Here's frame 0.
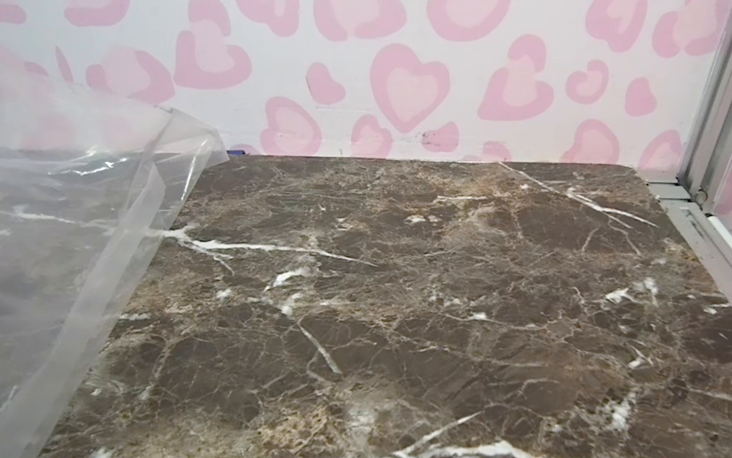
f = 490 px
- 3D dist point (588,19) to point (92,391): 44 centimeters.
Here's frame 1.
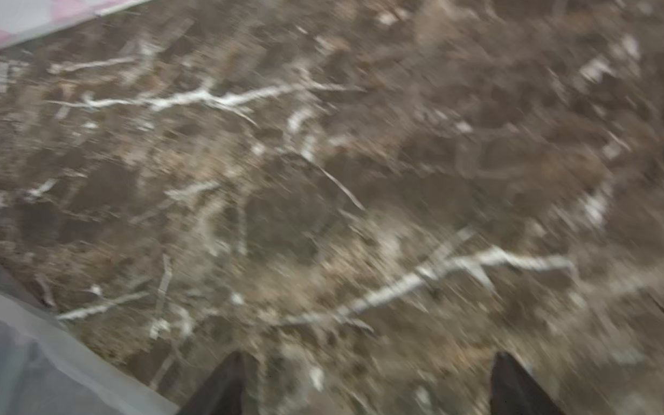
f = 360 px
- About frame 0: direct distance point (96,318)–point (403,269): 18 centimeters.
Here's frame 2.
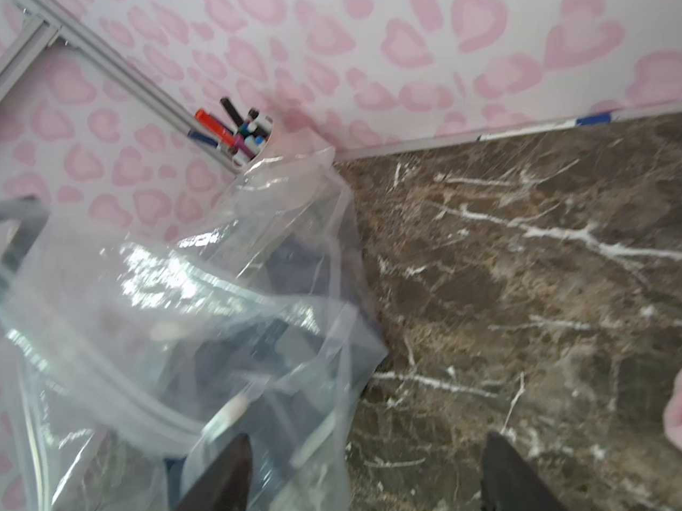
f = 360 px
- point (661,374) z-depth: 25 centimeters.
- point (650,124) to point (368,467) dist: 41 centimeters.
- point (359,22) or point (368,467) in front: Point (368,467).
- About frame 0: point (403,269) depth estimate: 33 centimeters.
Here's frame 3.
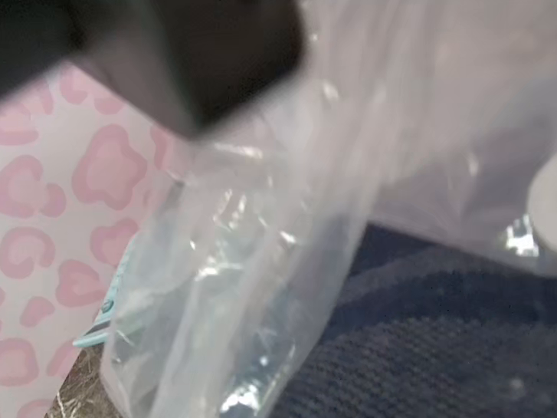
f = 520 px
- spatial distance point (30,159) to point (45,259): 11 centimeters.
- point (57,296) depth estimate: 57 centimeters.
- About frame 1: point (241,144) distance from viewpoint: 30 centimeters.
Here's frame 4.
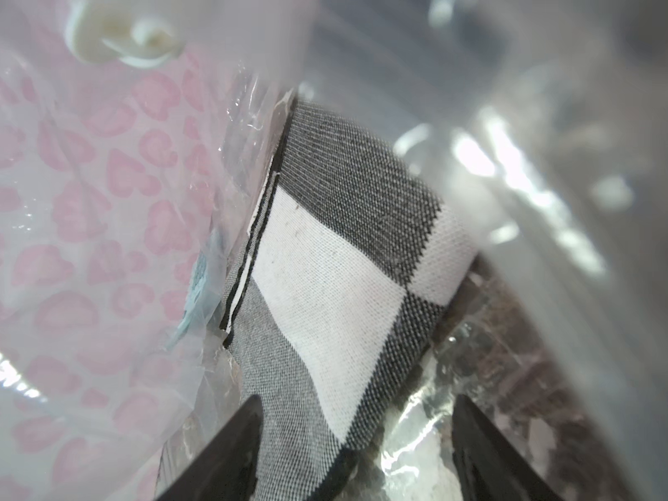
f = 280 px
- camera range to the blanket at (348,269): 17 centimeters.
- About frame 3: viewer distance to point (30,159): 54 centimeters.
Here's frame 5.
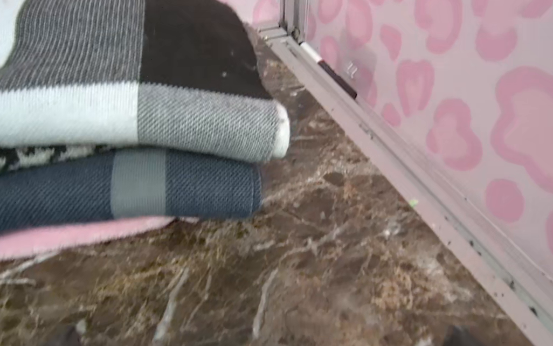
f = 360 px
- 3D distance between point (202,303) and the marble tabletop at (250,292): 3 centimeters.
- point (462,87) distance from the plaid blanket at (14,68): 34 centimeters.
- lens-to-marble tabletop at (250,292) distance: 22 centimeters.
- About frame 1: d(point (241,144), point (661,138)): 30 centimeters.
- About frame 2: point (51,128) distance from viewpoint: 66 centimeters.
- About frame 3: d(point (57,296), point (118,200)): 13 centimeters.
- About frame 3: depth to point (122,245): 61 centimeters.
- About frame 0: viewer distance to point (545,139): 47 centimeters.
